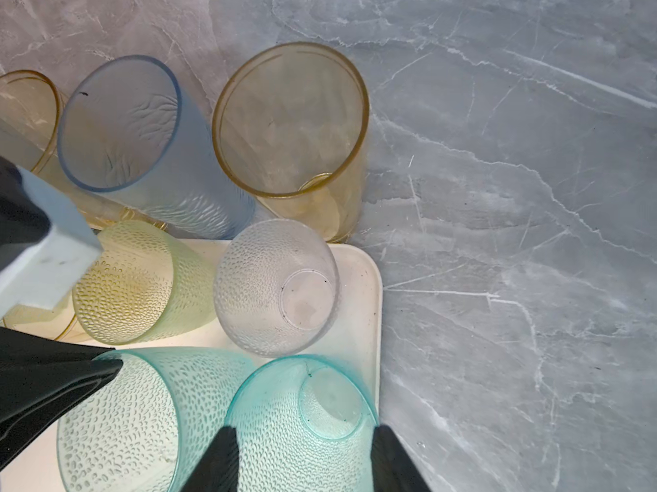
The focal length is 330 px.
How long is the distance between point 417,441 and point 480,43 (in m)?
0.330

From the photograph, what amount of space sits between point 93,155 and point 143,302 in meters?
0.098

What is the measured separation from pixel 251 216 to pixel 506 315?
22.9 centimetres

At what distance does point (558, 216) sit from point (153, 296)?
0.306 metres

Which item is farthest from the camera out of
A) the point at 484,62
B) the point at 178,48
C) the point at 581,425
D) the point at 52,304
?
the point at 178,48

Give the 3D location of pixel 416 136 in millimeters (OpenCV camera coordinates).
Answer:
(78, -92, 308)

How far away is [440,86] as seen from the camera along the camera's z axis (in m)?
0.316

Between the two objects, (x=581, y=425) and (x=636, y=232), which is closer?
(x=581, y=425)

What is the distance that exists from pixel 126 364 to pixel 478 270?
256 mm

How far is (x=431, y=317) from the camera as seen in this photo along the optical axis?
27.1cm

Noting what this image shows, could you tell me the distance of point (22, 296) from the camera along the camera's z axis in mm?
90

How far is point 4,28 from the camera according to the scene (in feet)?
1.425

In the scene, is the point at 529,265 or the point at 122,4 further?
the point at 122,4

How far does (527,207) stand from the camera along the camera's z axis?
0.918 feet

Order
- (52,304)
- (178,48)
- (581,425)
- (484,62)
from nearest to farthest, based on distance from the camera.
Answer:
(52,304), (581,425), (484,62), (178,48)

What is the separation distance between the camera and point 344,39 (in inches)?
13.57

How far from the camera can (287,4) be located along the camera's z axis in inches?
14.47

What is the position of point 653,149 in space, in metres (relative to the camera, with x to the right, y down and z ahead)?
(0.253, -0.070, 0.276)

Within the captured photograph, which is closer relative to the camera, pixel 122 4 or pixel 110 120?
pixel 110 120

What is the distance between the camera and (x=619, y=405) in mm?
240

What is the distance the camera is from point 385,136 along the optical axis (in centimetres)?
31.3

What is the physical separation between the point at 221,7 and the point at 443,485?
491 millimetres

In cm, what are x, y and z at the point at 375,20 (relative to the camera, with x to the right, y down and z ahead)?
(4.6, -21.3, 34.4)
